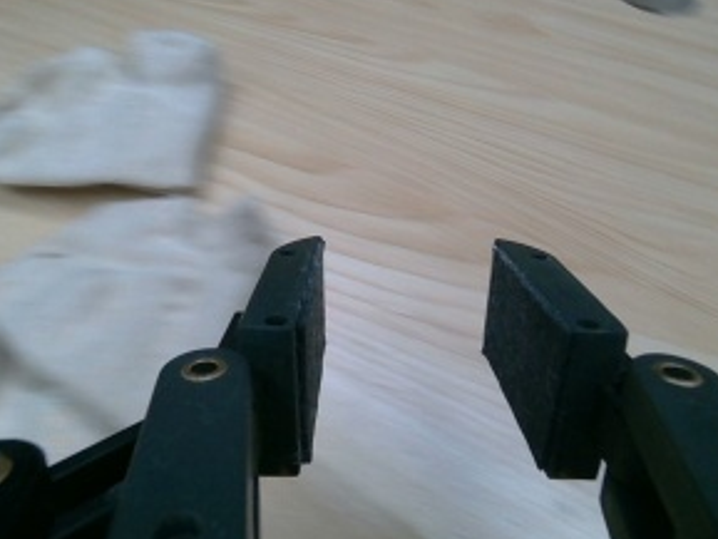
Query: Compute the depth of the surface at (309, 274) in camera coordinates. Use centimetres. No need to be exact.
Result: The camera sees the surface at (309, 274) at a depth of 9 cm.
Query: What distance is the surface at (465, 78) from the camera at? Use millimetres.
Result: From the lens, the surface at (465, 78) is about 267 mm away.
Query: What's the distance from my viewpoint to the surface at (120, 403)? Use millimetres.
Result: The surface at (120, 403) has a depth from the camera of 156 mm.
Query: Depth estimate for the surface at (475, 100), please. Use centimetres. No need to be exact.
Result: From where the picture was taken, the surface at (475, 100) is about 25 cm away.
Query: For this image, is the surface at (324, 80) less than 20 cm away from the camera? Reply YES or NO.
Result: NO
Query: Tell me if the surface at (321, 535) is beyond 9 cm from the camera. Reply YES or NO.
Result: YES
